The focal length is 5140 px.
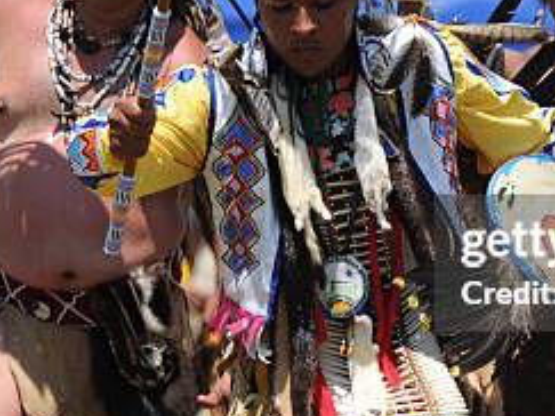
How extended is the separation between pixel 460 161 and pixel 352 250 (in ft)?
2.88

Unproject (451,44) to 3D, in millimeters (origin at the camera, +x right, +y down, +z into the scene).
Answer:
(354, -333, 10470)

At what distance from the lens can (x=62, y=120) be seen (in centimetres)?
1161

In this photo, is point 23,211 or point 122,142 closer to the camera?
point 122,142

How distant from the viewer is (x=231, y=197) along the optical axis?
10.2m

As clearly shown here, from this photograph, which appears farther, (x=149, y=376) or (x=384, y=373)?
(x=149, y=376)

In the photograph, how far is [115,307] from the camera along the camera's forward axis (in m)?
12.0

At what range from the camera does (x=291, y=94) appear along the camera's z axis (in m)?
10.2

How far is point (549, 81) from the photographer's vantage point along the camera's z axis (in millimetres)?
11423

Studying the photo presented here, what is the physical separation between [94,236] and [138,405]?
702 millimetres

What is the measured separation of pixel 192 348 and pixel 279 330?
268 cm

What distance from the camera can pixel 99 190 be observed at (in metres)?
10.7

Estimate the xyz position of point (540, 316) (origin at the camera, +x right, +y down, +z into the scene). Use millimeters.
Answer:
(546, 226, 10683)

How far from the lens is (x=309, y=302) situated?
10169 mm

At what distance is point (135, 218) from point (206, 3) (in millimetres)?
745

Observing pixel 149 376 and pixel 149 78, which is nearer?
pixel 149 78

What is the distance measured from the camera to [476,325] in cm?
1040

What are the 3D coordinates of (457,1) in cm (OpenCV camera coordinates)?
(77, -88, 2178)

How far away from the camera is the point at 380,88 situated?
10.2 m

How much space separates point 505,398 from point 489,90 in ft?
2.43

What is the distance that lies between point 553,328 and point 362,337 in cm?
77
